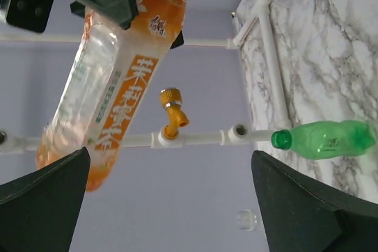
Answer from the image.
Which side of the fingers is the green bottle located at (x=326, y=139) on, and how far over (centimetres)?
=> 22.0 centimetres to the right, approximately.
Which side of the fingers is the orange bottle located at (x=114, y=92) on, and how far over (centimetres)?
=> 4.1 centimetres to the left, approximately.
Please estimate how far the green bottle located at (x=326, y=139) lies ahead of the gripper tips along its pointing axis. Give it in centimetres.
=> Roughly 15.8 centimetres.
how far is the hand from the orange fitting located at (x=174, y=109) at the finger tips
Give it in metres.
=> Roughly 0.322 metres.
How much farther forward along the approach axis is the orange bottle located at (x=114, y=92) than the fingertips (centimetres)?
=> 5.8 centimetres more.
